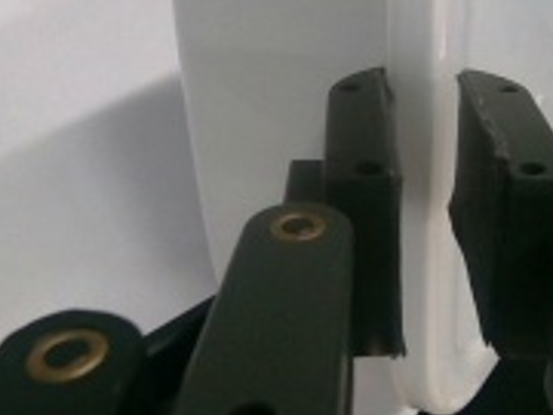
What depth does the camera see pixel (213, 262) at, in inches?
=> 7.5 in from the camera.
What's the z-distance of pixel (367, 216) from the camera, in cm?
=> About 8.0 cm.
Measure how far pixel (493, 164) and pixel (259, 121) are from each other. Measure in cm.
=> Around 7.9 cm.
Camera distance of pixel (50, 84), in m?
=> Roughly 0.180 m.
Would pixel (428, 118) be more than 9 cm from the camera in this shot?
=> Yep.
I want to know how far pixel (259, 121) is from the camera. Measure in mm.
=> It's roughly 153 mm from the lens.
